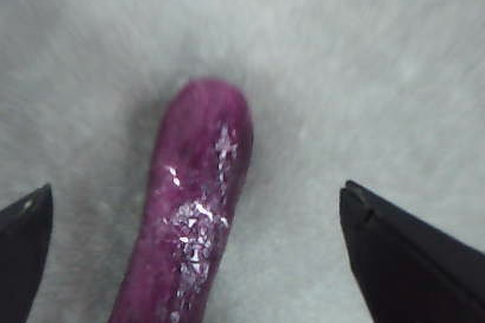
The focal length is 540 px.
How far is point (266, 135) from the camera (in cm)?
24.9
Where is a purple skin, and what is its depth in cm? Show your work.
Location: (203, 150)
Edges: (141, 223), (224, 245)
Size in the image = √((224 - 141)² + (245 - 223)²) = 86 px
Physical size ≈ 3.3 cm
Depth = focal length × physical size / size in the image = 540 × 3.3 / 86 = 20.7 cm
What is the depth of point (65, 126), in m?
0.254
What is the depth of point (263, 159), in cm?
24.7
